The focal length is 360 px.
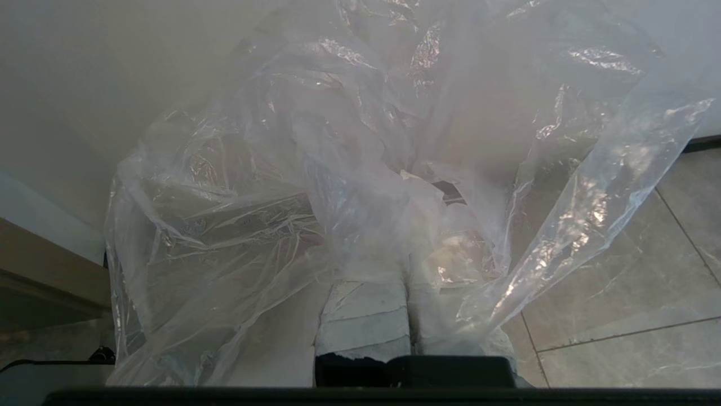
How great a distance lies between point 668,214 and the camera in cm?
76.8

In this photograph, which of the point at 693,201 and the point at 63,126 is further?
the point at 693,201

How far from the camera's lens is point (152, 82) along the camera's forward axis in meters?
0.464

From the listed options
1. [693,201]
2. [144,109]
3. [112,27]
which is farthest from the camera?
[693,201]

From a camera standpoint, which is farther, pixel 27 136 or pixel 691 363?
pixel 691 363

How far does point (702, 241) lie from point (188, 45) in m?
0.984

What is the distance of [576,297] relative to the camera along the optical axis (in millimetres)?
691

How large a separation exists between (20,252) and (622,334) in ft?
3.302

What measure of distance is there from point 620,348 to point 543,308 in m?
0.140

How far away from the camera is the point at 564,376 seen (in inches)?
24.63

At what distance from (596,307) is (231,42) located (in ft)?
2.467

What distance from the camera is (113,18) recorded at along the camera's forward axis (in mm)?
390

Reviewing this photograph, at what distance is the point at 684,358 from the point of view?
63.3cm

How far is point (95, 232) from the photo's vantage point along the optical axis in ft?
2.371

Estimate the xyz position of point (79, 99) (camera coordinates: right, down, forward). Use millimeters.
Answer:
(-366, -136, 466)

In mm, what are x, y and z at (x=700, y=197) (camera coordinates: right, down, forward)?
(732, -16, 785)

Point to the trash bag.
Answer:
(316, 185)

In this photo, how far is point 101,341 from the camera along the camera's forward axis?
2.243 ft
